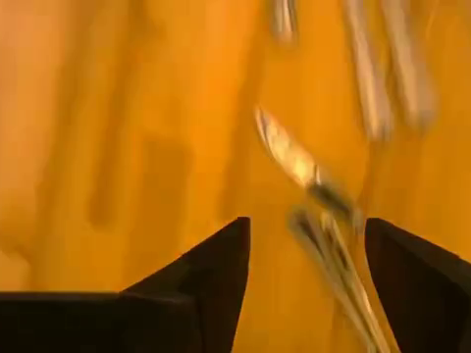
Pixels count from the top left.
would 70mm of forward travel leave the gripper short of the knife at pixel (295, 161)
yes

